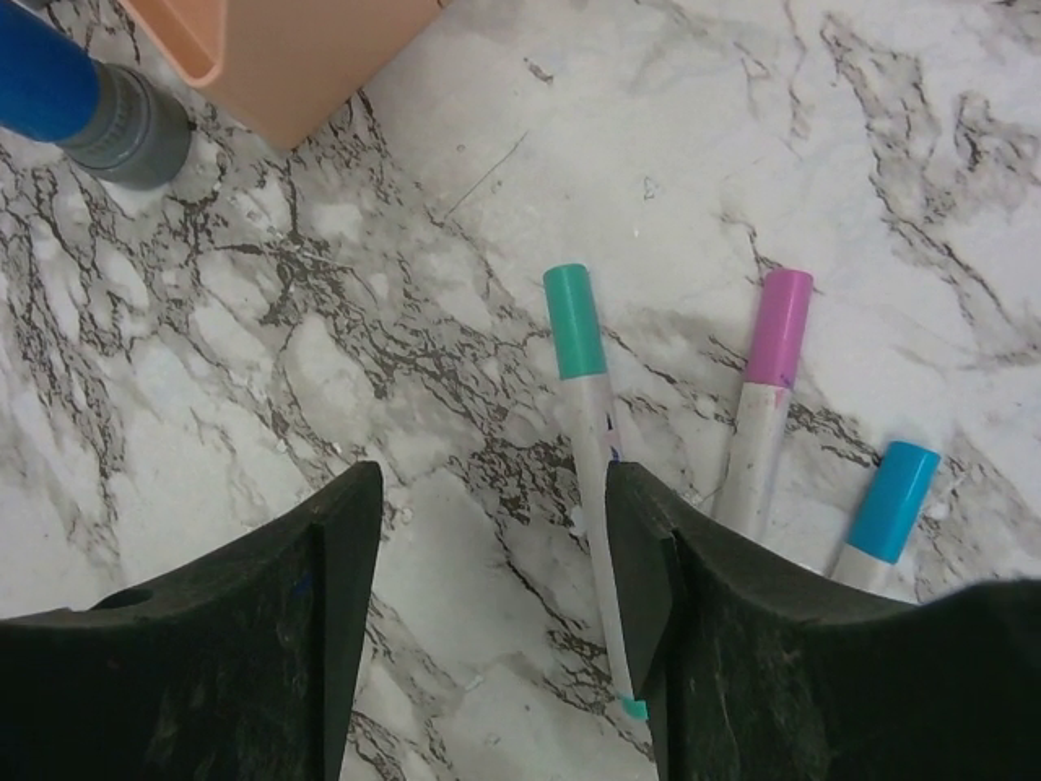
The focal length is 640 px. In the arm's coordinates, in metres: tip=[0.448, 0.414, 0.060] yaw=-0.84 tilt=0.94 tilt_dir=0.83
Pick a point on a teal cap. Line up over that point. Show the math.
Teal cap: at (570, 292)
Going straight down, the gripper lands at: (513, 463)
Gap right in the picture ≈ 0.017 m
Gap up in the picture ≈ 0.046 m
Picture right, in the arm's axes = (cos(yaw), sin(yaw)) = (cos(-0.84), sin(-0.84)) = (0.667, -0.745)
Picture up, in the arm's axes = (-sin(yaw), cos(yaw)) = (0.745, 0.667)
Move = gap right * picture right + gap up * picture up = 0.017 * (0.667, -0.745) + 0.046 * (0.745, 0.667) = (0.046, 0.018) m
Goal = tip + move = (0.448, 0.414) + (0.046, 0.018) = (0.494, 0.432) m
Distance to move = sqrt(0.046^2 + 0.018^2) = 0.049 m
Lined up before the move (within 0.02 m)? 0.049 >= 0.02, so no
